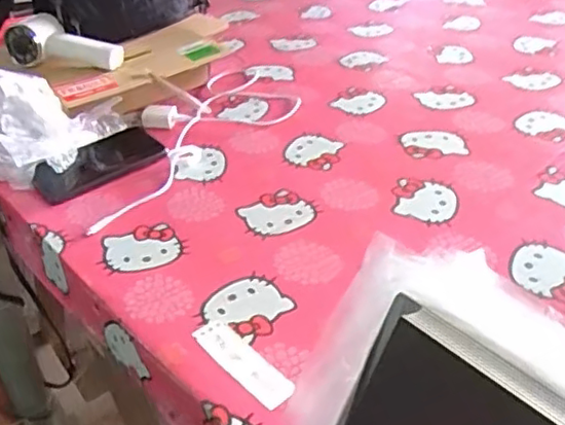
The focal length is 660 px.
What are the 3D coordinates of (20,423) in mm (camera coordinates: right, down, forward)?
(-390, 313, 958)

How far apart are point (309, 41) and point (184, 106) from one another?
0.342 metres

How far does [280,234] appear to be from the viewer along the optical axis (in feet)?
2.302

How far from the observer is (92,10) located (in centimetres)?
95.3

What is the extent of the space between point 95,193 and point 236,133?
0.714ft

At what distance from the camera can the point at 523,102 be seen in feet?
3.104

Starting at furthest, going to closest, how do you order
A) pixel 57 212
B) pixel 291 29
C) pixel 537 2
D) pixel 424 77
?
pixel 537 2 > pixel 291 29 > pixel 424 77 > pixel 57 212

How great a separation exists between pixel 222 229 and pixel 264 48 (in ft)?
1.705

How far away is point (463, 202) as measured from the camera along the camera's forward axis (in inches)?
29.36

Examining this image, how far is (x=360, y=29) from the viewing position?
1.201 metres

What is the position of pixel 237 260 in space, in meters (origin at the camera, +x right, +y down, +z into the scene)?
(-0.045, 0.049, 0.664)

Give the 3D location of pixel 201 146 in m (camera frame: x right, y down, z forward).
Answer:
(-0.104, -0.085, 0.839)

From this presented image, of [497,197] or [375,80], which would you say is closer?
[497,197]

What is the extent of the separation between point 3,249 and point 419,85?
24.86 inches

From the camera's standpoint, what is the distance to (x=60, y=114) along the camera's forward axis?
0.780 m

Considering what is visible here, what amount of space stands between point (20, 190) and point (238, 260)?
0.294 m

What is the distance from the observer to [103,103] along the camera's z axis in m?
0.822

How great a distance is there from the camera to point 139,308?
0.605 meters

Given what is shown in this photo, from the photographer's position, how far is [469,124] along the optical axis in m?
0.898

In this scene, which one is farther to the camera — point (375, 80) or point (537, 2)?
point (537, 2)

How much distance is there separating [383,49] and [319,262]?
1.964 feet

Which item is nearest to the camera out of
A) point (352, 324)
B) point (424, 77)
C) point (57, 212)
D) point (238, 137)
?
point (352, 324)

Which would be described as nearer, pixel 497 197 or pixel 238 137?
pixel 497 197
